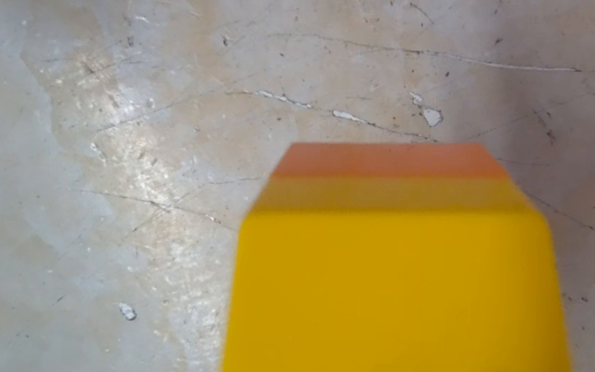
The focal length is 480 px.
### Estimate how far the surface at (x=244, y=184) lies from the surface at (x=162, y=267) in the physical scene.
0.047 metres

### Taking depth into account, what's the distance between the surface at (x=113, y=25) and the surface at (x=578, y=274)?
0.202 metres

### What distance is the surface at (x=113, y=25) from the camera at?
0.184 metres

